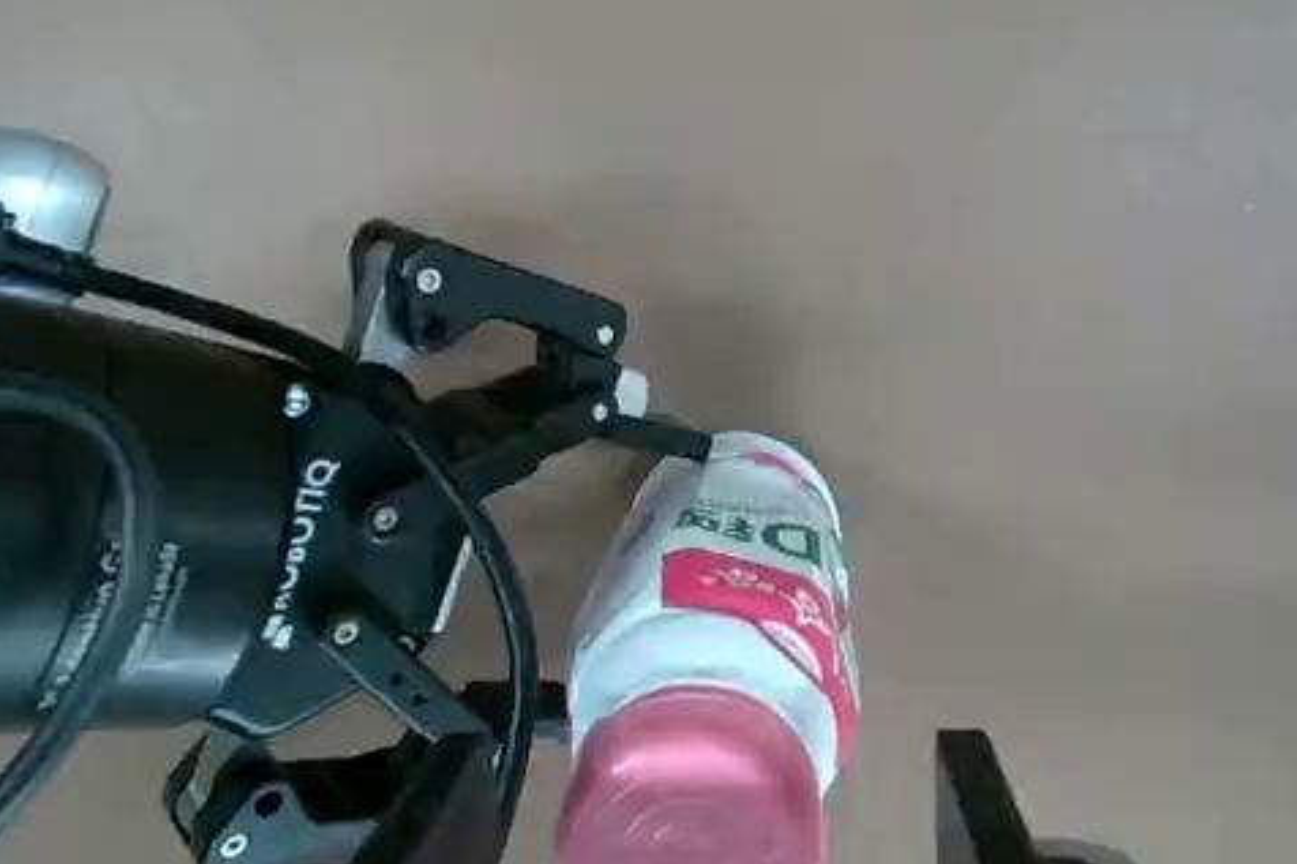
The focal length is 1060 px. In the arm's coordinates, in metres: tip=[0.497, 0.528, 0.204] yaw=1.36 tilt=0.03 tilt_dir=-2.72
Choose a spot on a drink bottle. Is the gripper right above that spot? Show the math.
Drink bottle: at (726, 587)
Where the gripper would land: (722, 761)
Gap right in the image ≈ -0.003 m
Gap up in the image ≈ 0.017 m
Image right, in the arm's axes = (cos(yaw), sin(yaw)) = (cos(1.36), sin(1.36)) = (0.209, 0.978)
Image up, in the arm's axes = (-sin(yaw), cos(yaw)) = (-0.978, 0.209)
Move = gap right × image right + gap up × image up = -0.003 × (0.209, 0.978) + 0.017 × (-0.978, 0.209) = (-0.017, 0.001) m
Target = tip + move = (0.497, 0.528) + (-0.017, 0.001) = (0.480, 0.529) m
Length of the move = √((-0.017)² + 0.001²) = 0.017 m
Lined up (within 0.02 m)? 0.017 < 0.02, so yes
